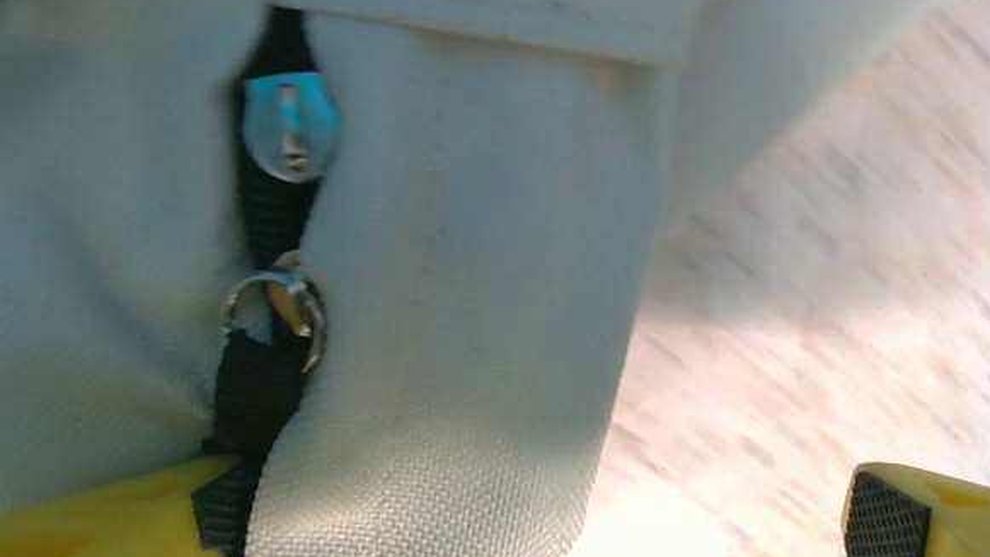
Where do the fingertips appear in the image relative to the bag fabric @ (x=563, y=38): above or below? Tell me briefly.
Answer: In the image, the fingertips are below the bag fabric @ (x=563, y=38).
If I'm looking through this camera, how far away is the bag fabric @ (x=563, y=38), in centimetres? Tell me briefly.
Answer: Looks like 8.5 centimeters.
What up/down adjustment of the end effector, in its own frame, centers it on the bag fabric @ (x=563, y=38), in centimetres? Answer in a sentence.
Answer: Move 5.8 centimeters up.
